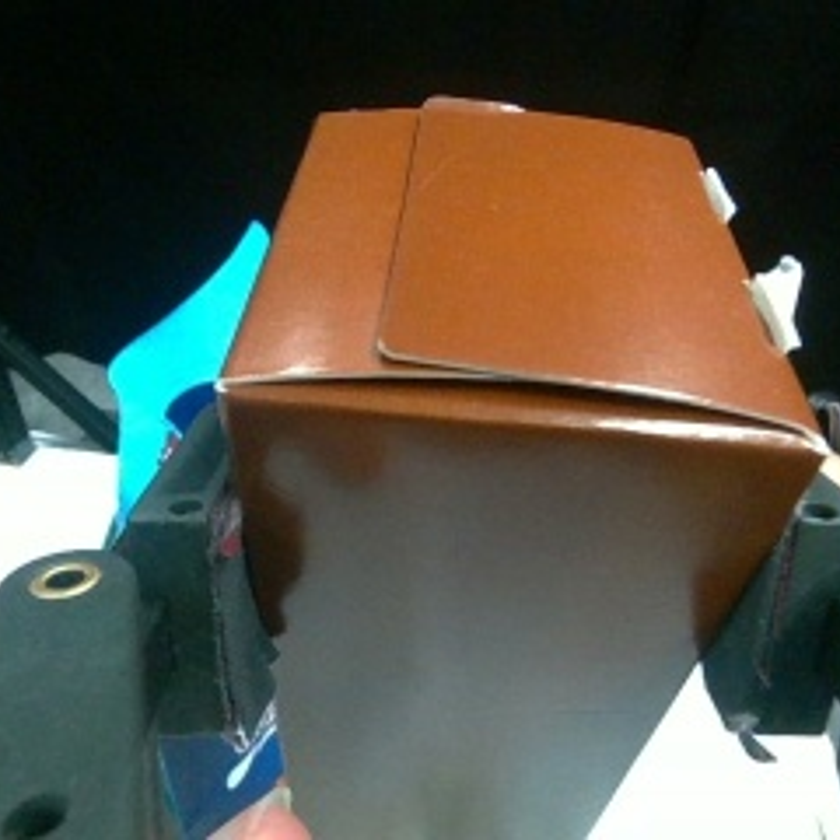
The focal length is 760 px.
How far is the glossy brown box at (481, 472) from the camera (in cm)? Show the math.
Actual size ~ 5.4 cm
Opposite edges: (236, 472), (813, 472)
Size in the image = 813 - 236 = 577 px
Depth = focal length * actual size / size in the image = 760 * 5.4 / 577 = 7.1 cm
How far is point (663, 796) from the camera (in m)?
0.365
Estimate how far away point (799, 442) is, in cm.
6.7
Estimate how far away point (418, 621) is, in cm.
8.7
